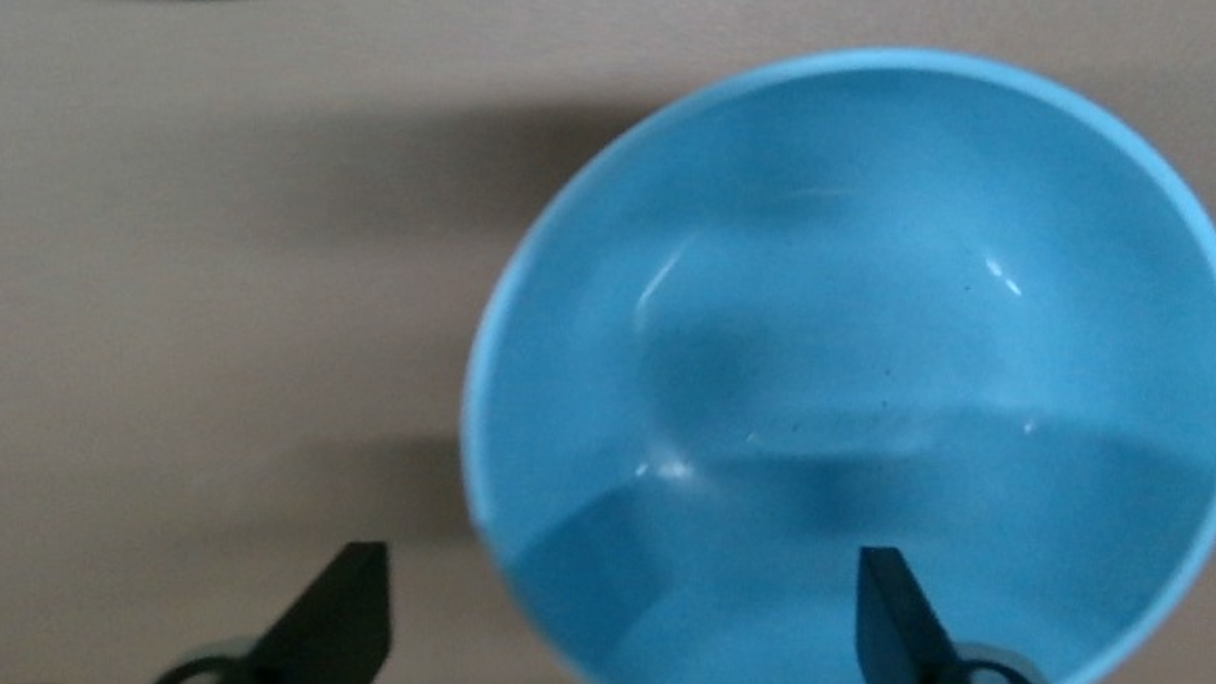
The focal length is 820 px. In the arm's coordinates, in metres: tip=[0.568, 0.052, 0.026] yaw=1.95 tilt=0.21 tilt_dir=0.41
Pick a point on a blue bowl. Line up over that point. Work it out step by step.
Blue bowl: pixel (869, 296)
Going straight down, the gripper lands at: (627, 552)
Error right in the image ≈ 0.053 m
Error up in the image ≈ 0.047 m
Image right, in the arm's axes = (cos(yaw), sin(yaw)) = (cos(1.95), sin(1.95)) = (-0.370, 0.929)
Image up, in the arm's axes = (-sin(yaw), cos(yaw)) = (-0.929, -0.370)
Move = error right × image right + error up × image up = 0.053 × (-0.370, 0.929) + 0.047 × (-0.929, -0.370) = (-0.063, 0.032) m
New position = tip + move = (0.568, 0.052) + (-0.063, 0.032) = (0.505, 0.084) m
Length of the move = √((-0.063)² + 0.032²) = 0.071 m
Lined up before moving (within 0.02 m)? 0.071 ≥ 0.02, so no
